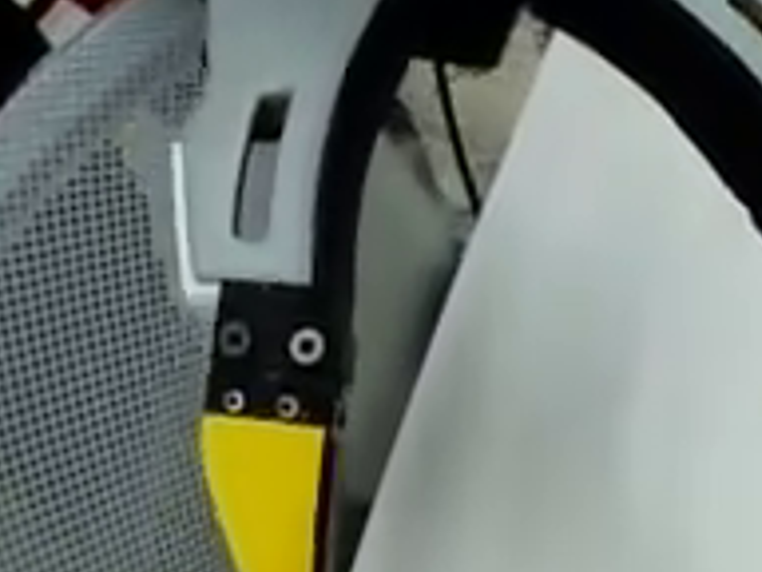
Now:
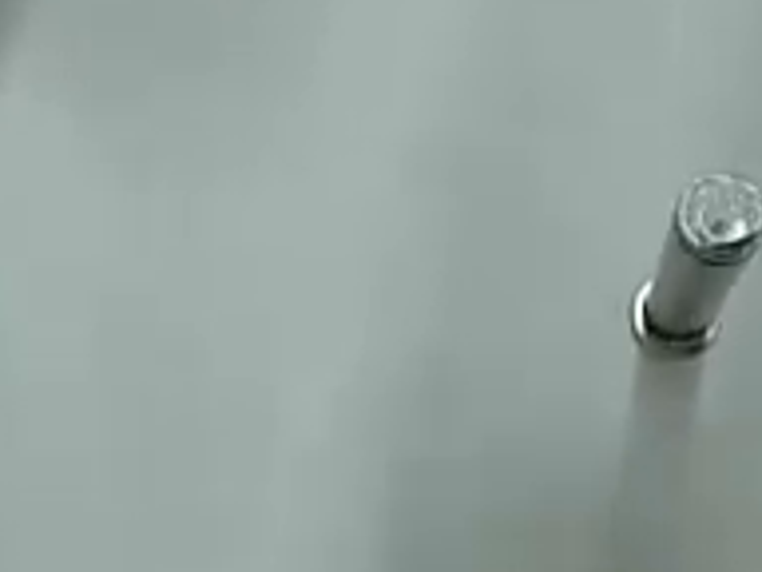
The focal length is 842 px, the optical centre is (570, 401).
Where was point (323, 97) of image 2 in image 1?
out of view
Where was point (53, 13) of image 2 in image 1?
[611, 403]
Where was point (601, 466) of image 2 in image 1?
out of view
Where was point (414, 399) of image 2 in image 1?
out of view
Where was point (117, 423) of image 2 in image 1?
out of view
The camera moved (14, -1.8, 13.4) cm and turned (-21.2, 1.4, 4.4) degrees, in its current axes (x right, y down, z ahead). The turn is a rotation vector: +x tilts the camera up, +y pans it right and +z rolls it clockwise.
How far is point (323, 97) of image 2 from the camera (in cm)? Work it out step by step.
Same point in image 1: out of view, so can't triangulate
Depth: about 16.7 cm
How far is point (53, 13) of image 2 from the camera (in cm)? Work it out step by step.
Same point in image 1: (611, 403)
Lens distortion: too large to triangulate
Depth: about 17.4 cm
